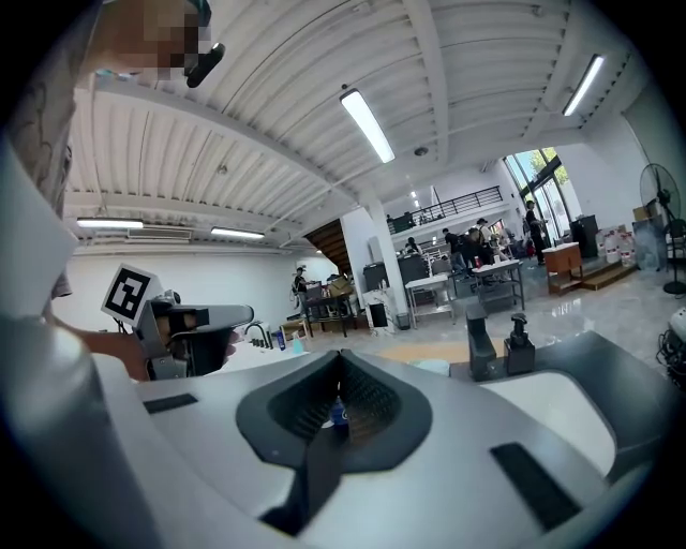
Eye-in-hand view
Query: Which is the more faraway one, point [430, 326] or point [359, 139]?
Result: point [430, 326]
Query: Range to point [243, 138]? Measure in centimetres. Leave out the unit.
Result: 125
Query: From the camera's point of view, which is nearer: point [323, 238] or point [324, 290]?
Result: point [324, 290]
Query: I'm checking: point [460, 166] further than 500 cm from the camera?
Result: No
